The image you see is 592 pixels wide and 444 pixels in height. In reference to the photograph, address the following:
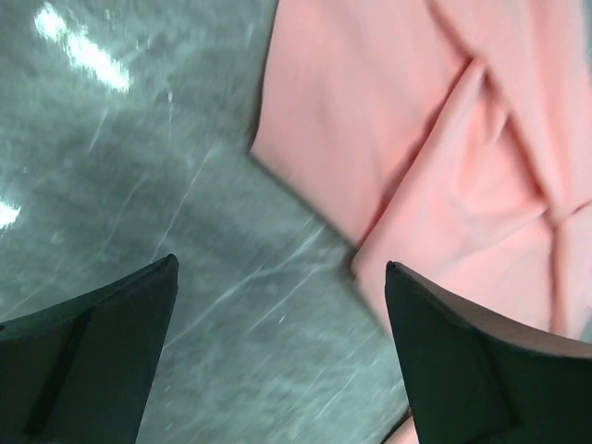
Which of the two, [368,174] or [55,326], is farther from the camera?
[368,174]

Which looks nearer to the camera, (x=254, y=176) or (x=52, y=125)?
(x=52, y=125)

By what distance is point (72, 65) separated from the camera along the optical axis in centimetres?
14.5

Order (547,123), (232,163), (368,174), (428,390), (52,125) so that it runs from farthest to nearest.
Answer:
(547,123) → (368,174) → (232,163) → (52,125) → (428,390)

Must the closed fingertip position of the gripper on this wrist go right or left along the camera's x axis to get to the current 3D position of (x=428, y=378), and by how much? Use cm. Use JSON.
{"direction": "right", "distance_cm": 4.3}

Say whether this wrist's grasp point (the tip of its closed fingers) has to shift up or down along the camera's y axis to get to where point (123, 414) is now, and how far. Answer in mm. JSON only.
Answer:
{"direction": "down", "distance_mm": 37}

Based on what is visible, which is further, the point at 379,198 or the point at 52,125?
the point at 379,198

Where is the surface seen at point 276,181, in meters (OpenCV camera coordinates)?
(-0.010, -0.024, 0.204)

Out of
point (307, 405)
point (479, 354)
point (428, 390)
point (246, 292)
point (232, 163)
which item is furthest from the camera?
point (307, 405)

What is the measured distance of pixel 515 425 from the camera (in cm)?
6.4

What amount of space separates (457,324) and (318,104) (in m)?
0.154

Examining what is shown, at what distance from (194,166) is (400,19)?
0.154 meters

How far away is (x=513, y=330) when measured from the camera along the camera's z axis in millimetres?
78

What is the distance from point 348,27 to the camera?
0.202m

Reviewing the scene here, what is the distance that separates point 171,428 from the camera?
21.0cm

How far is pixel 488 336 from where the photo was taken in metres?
0.074

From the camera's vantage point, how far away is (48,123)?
0.146 m

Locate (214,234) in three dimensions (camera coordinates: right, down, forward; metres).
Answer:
(-0.043, 0.005, 0.194)

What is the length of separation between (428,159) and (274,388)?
0.185 metres

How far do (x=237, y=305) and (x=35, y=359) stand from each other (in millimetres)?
145

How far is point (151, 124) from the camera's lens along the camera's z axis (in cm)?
16.5

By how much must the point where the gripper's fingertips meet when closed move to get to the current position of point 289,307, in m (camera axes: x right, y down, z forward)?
(0.003, 0.035, 0.082)

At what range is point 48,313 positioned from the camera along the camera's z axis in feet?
0.291

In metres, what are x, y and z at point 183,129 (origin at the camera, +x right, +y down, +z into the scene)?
(-0.053, -0.046, 0.172)

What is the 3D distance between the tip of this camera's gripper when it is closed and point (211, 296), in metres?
0.070

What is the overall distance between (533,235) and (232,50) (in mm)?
349

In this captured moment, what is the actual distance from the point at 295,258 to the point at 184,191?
8.0cm
